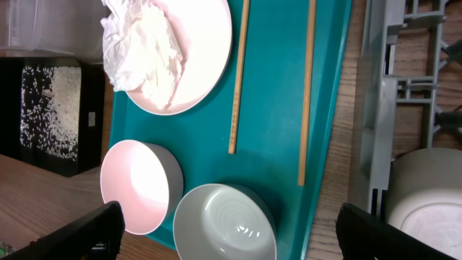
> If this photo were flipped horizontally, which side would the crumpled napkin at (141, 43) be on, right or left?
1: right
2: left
1: right
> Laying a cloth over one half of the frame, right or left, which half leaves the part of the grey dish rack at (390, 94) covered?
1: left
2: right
2: right
